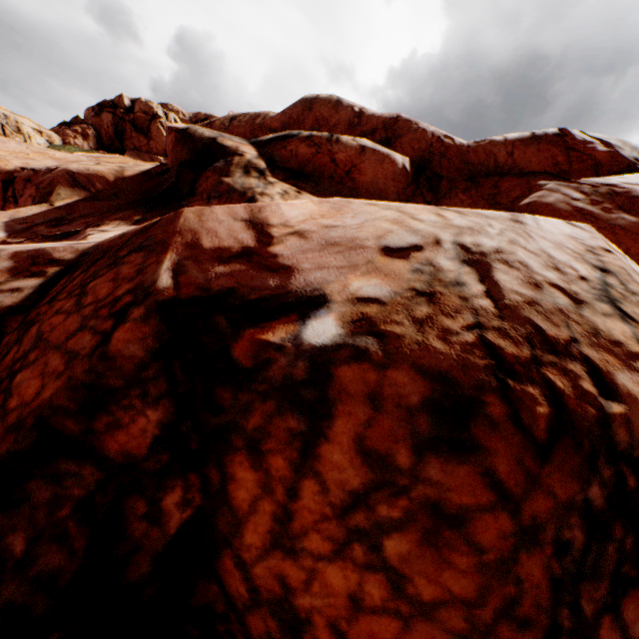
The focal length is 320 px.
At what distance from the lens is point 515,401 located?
2393 mm

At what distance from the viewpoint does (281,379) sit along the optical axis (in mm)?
2814

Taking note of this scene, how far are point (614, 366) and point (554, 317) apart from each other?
2.14 feet

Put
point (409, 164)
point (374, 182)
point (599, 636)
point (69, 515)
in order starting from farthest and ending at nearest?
point (409, 164), point (374, 182), point (69, 515), point (599, 636)

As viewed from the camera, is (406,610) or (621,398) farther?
(621,398)

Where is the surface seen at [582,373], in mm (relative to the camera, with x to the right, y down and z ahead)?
(2306, 477, 2801)

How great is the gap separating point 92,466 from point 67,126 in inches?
3094

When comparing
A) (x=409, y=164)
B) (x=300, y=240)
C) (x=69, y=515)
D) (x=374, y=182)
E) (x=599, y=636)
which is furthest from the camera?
(x=409, y=164)

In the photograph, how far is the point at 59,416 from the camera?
9.91 feet

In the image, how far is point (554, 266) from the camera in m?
4.08

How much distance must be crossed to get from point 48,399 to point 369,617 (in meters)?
3.49

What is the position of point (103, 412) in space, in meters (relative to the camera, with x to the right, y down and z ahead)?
(-2.10, 0.91, 3.10)

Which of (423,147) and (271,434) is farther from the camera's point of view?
(423,147)

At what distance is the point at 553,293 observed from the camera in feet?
11.9

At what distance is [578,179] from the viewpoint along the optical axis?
13.7 meters

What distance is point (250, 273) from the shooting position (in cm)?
356

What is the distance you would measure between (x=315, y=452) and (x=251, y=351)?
1053 millimetres

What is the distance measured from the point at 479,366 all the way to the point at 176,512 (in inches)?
128

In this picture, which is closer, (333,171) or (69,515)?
(69,515)

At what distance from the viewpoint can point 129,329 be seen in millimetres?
3109

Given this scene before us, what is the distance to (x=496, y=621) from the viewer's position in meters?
2.32

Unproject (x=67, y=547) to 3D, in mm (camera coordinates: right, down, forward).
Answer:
(-2313, 2093, 2932)

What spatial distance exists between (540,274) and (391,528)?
3.30 m
